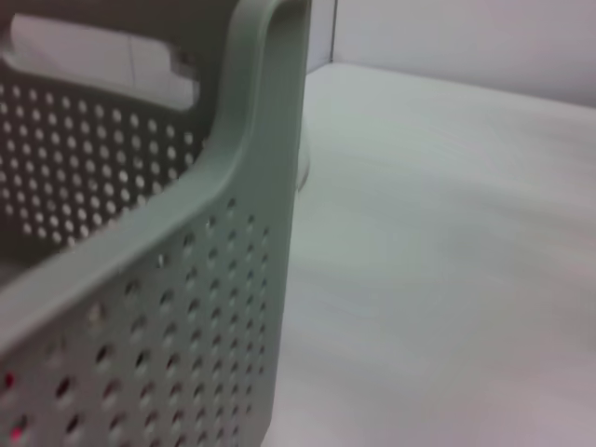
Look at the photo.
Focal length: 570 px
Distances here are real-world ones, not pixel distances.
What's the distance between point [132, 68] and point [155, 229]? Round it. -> around 15in
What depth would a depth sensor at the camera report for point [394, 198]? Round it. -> around 18in
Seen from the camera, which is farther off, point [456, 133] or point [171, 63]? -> point [456, 133]
